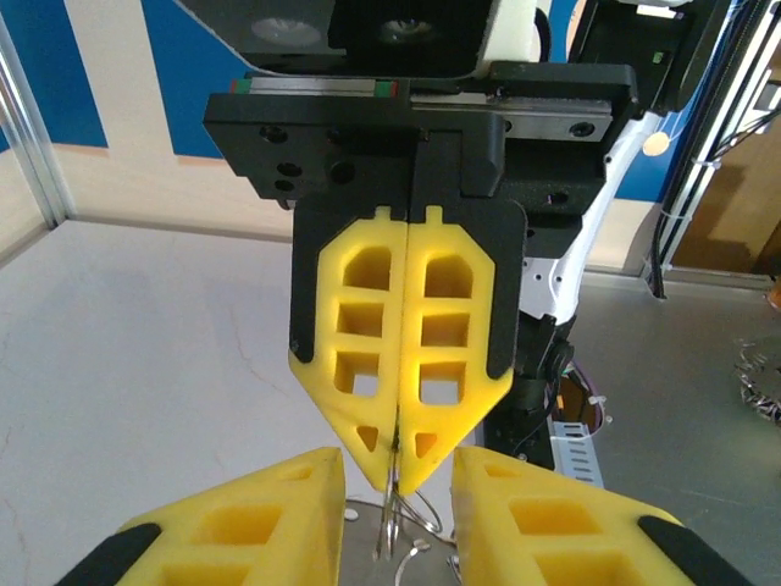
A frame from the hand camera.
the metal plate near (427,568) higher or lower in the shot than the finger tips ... lower
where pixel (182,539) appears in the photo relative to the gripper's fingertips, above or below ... below
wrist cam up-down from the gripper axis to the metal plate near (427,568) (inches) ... 12.5 down
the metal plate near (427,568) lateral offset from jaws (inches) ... 1.1 right
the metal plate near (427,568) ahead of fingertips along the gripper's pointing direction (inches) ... 7.7
